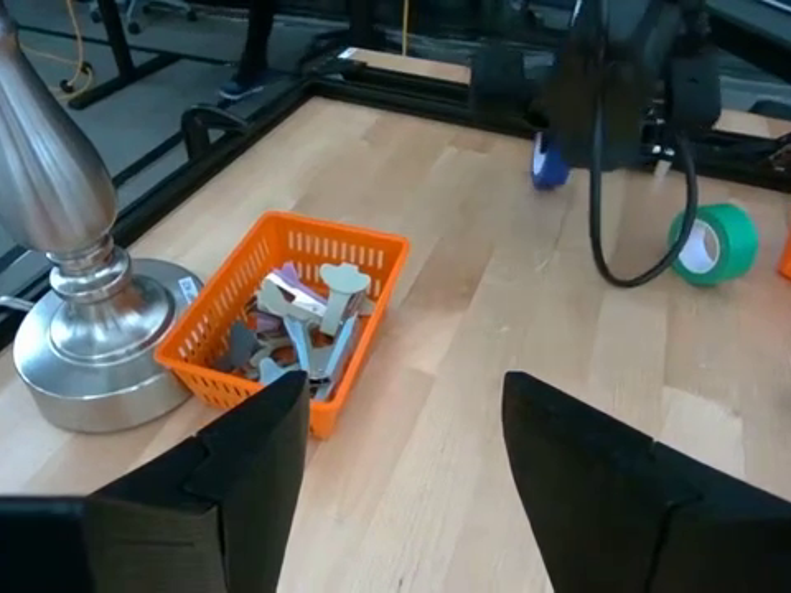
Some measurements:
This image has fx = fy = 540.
In this image, the depth of the green tape roll is roughly 40.1 cm.
The orange basket near (289, 238) sits 30.7 cm from the gripper's fingertips.
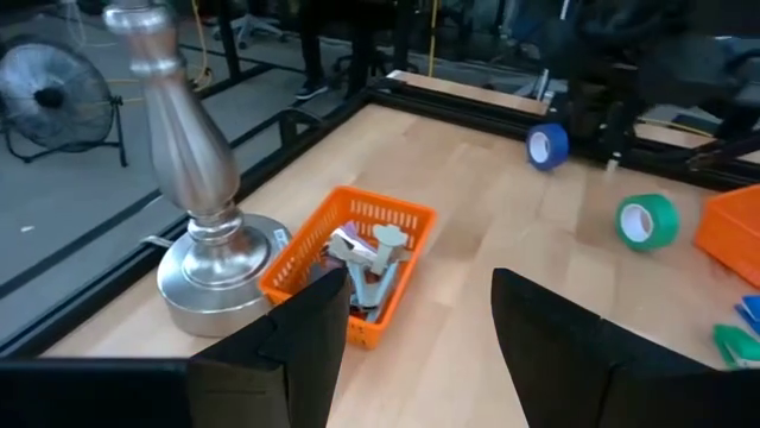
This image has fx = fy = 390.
In this image, the depth of the green tape roll is roughly 41.2 cm.
The orange basket near (354, 206) sits 31.3 cm from the gripper's fingertips.
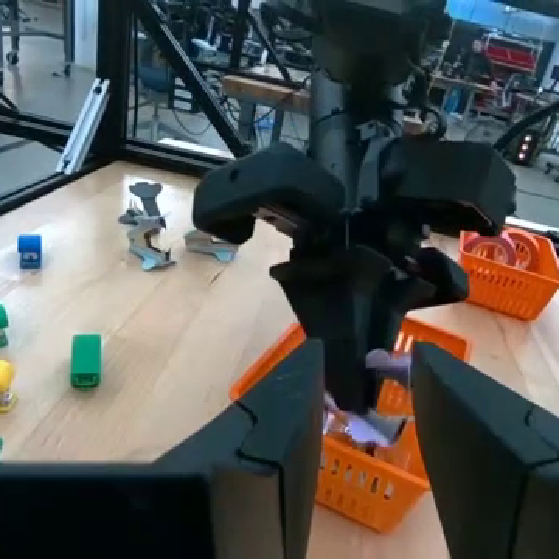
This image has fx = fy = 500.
In this image, the depth of the basket near (370, 489) is roughly 24.9 cm.
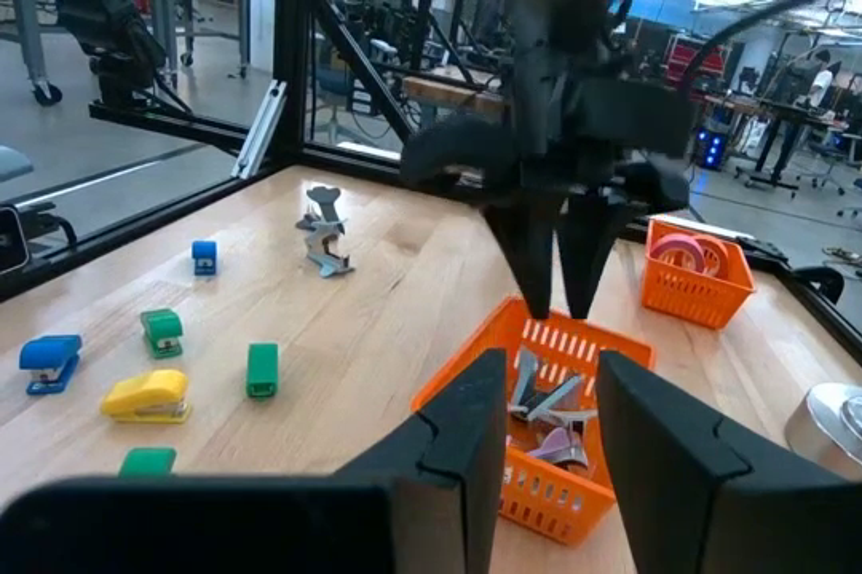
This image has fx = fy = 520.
In this image, the depth of the yellow stapler is roughly 27.0 cm.
